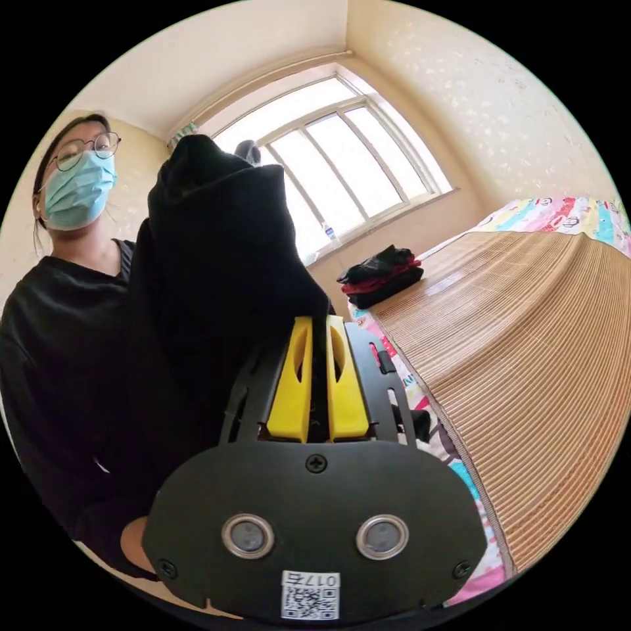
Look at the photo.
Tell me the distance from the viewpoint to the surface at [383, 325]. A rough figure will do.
About 0.6 m.
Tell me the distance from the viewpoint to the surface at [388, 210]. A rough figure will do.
About 1.4 m.
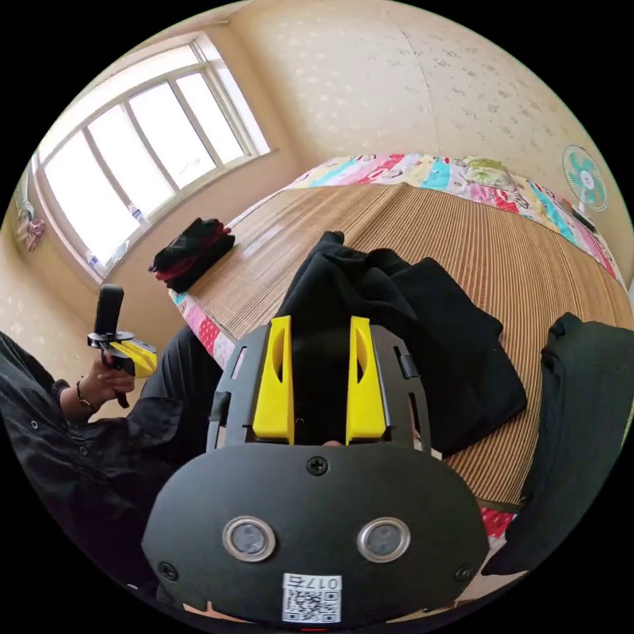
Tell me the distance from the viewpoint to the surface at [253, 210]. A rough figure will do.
About 0.9 m.
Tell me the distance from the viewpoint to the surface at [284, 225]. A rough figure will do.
About 0.7 m.
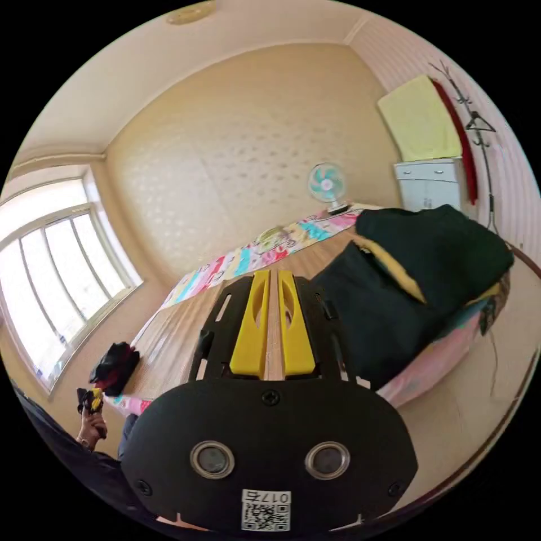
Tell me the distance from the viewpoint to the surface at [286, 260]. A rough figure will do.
About 1.0 m.
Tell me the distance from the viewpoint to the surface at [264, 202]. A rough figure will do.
About 1.6 m.
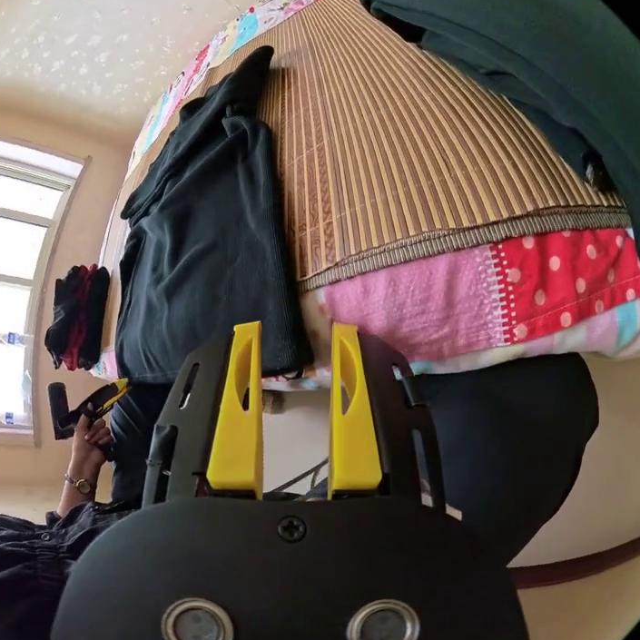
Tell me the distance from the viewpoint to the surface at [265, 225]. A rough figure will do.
About 0.2 m.
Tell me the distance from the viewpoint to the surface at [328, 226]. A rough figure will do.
About 0.2 m.
